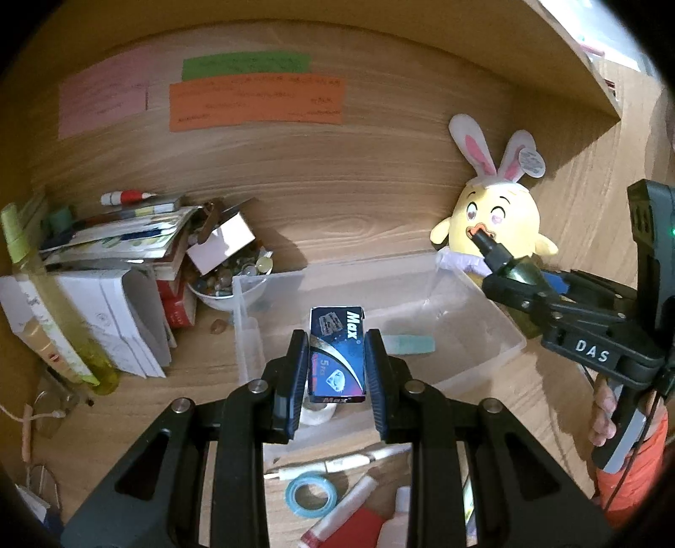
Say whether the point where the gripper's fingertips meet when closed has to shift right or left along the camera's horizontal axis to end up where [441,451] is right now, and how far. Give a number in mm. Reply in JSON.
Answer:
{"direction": "right", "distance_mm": 25}

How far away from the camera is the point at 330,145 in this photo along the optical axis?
0.30 meters

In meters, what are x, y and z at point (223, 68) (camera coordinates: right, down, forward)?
(-0.127, -0.227, 0.200)

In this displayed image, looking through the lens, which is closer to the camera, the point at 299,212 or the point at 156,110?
the point at 156,110

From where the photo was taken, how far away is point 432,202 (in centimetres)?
40.3

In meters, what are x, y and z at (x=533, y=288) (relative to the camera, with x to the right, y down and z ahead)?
(0.126, 0.010, 0.130)

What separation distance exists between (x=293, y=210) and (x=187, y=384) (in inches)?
9.93

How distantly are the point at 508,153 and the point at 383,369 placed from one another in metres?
0.42

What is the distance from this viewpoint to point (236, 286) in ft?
0.76

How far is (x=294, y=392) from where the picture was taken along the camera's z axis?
0.07m

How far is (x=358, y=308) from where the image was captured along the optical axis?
134 mm

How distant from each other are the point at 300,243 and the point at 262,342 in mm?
158

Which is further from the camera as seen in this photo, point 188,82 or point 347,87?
point 347,87

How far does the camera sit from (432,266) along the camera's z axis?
0.32m

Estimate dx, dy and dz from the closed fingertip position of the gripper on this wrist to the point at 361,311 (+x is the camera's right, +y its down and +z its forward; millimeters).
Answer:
(13, -15, 2)

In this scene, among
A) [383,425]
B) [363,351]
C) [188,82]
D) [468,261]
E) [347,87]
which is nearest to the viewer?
[383,425]

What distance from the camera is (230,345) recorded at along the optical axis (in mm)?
266

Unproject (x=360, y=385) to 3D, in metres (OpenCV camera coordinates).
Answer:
(0.011, 0.051, 0.110)

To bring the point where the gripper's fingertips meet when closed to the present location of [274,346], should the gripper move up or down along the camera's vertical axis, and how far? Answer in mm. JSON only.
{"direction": "down", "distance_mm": 47}

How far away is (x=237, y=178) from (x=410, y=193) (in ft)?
0.83

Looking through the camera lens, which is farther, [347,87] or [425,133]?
[425,133]

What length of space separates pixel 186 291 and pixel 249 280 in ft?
0.28

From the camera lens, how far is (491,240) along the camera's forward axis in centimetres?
17.3

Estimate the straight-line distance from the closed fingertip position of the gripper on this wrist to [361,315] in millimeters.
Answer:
18

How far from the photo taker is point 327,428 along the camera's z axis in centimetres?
13.9

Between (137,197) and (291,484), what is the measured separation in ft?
1.09

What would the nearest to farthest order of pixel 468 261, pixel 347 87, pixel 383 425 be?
pixel 383 425 → pixel 347 87 → pixel 468 261
